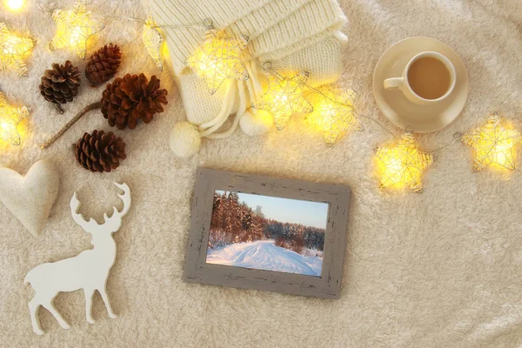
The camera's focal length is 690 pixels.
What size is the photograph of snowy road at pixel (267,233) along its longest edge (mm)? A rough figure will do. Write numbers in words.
One hundred fifty-six millimetres
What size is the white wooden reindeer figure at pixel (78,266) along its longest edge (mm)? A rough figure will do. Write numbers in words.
Two hundred thirty-three millimetres
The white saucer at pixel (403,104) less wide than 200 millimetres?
Yes
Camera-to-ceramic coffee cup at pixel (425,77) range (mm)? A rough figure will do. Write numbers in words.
Nine hundred one millimetres
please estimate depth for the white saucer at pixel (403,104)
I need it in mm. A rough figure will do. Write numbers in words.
Nine hundred twenty-eight millimetres
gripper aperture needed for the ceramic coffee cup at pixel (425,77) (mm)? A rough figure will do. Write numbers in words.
Ninety-four millimetres
